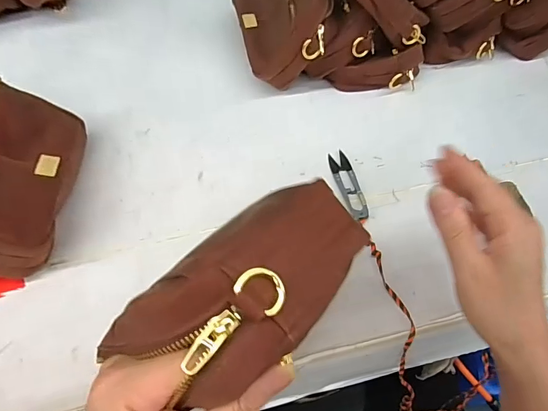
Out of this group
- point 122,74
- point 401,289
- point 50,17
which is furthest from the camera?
point 50,17

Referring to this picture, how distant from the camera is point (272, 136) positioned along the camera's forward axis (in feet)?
1.680

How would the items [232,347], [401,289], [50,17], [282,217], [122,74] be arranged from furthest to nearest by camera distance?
[50,17], [122,74], [401,289], [282,217], [232,347]

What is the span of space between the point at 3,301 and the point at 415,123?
1.526 ft

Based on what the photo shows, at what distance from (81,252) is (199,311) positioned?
12.06 inches

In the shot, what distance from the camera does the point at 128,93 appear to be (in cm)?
59.8

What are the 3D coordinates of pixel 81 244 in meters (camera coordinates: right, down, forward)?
(-0.186, 0.043, 0.458)

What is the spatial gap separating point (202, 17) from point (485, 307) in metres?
0.624

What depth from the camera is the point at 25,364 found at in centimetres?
37.9

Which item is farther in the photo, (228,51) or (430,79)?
(228,51)

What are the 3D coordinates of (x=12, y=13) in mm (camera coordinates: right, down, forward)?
(-366, -272, 726)

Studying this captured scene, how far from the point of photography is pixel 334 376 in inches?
15.92

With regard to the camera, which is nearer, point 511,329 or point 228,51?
point 511,329

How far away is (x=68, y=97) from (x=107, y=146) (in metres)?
0.099

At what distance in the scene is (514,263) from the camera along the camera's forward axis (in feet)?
0.741

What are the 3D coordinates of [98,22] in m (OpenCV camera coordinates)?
(-0.245, -0.264, 0.709)

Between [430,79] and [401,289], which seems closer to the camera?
[401,289]

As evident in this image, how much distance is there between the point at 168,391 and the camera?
0.192 m

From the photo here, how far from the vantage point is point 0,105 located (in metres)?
0.476

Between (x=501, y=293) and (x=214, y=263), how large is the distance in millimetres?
165

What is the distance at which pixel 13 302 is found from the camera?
422 millimetres

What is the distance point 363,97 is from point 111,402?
1.509 ft

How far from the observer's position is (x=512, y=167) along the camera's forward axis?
43.8 centimetres
